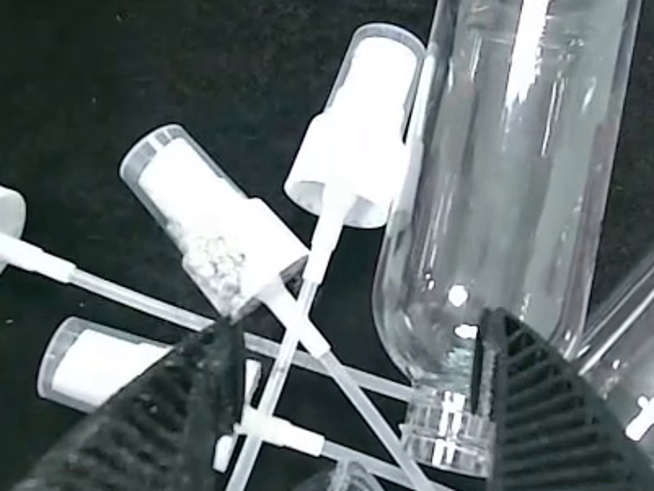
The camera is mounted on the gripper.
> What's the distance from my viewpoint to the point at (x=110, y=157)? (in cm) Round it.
19 cm
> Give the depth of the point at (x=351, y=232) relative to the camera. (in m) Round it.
0.19 m
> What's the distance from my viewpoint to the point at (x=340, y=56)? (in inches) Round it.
8 in
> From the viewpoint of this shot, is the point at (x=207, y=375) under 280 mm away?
Yes
